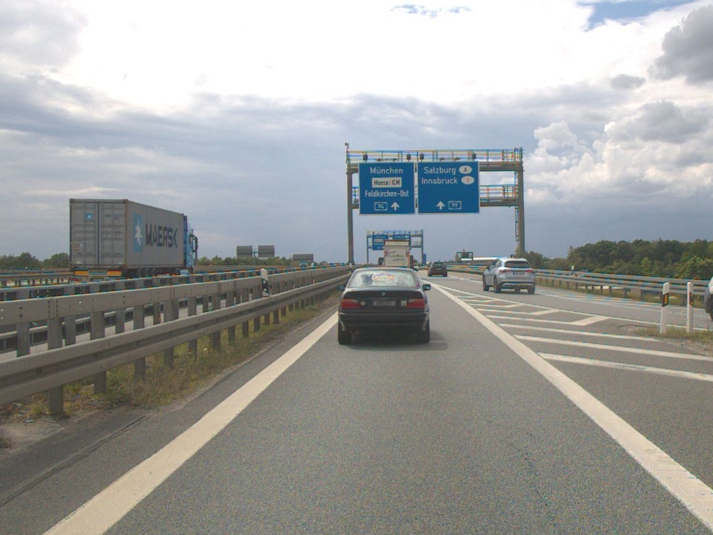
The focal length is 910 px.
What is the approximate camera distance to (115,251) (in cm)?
3938

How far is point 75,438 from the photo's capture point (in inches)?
325

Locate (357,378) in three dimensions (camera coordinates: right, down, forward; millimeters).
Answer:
(23, 1378, 11897)

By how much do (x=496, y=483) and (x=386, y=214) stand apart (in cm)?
7006

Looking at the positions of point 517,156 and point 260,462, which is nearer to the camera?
point 260,462

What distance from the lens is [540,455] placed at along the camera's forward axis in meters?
7.19

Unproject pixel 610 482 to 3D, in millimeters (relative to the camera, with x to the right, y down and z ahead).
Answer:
(1812, 1465, 6358)

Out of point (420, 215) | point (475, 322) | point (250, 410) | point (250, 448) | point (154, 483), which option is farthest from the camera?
point (420, 215)

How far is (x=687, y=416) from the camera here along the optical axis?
8689mm

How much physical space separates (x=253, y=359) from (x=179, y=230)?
37.0 meters

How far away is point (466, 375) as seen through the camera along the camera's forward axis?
1218cm

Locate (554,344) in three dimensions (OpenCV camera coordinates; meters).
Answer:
(3.56, 1.33, 16.09)

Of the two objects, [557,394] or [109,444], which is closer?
[109,444]

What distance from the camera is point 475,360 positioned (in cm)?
1389

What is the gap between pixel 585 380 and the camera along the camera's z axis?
11429 millimetres

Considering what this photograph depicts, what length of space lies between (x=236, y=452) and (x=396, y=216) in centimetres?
6908

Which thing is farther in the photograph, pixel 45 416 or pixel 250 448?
pixel 45 416

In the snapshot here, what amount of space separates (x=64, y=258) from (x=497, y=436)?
1343 inches

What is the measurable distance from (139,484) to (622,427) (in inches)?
173

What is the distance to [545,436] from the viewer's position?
798 cm

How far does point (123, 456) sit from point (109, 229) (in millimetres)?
33170

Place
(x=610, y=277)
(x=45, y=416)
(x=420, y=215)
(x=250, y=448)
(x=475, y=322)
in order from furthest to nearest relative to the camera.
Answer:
1. (x=420, y=215)
2. (x=610, y=277)
3. (x=475, y=322)
4. (x=45, y=416)
5. (x=250, y=448)

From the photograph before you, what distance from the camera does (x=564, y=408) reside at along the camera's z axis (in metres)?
9.31
